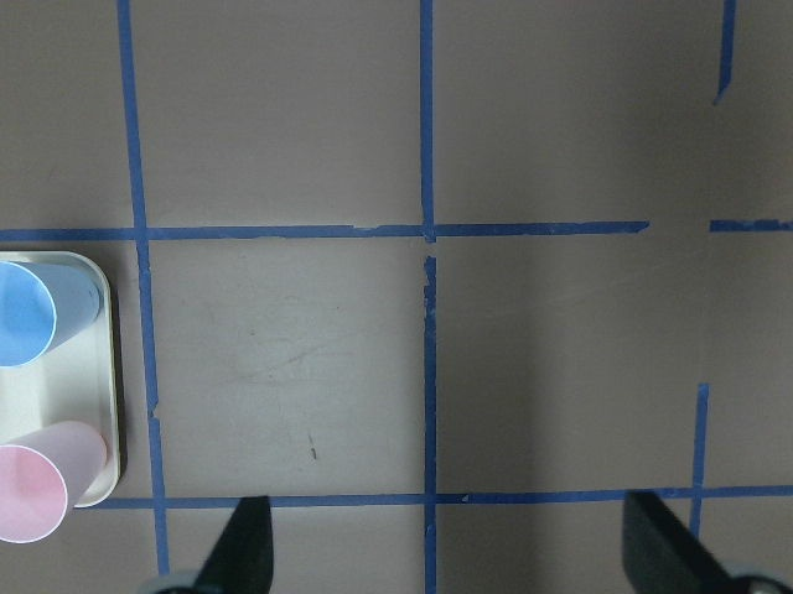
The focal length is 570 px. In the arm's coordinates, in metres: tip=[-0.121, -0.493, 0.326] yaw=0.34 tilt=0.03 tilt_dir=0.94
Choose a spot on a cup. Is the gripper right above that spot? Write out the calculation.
Cup: at (42, 495)
Spot straight below the gripper: (408, 328)
Error right in the image ≈ -0.303 m
Error up in the image ≈ -0.127 m
Image right, in the arm's axes = (cos(yaw), sin(yaw)) = (cos(0.34), sin(0.34)) = (0.943, 0.333)
Image up, in the arm's axes = (-sin(yaw), cos(yaw)) = (-0.333, 0.943)
Move = error right × image right + error up × image up = -0.303 × (0.943, 0.333) + (-0.127) × (-0.333, 0.943) = (-0.243, -0.221) m
New position = tip + move = (-0.121, -0.493) + (-0.243, -0.221) = (-0.364, -0.714) m
Length of the move = √((-0.243)² + (-0.221)²) = 0.328 m
Lined up (within 0.02 m)? 0.328 ≥ 0.02, so no
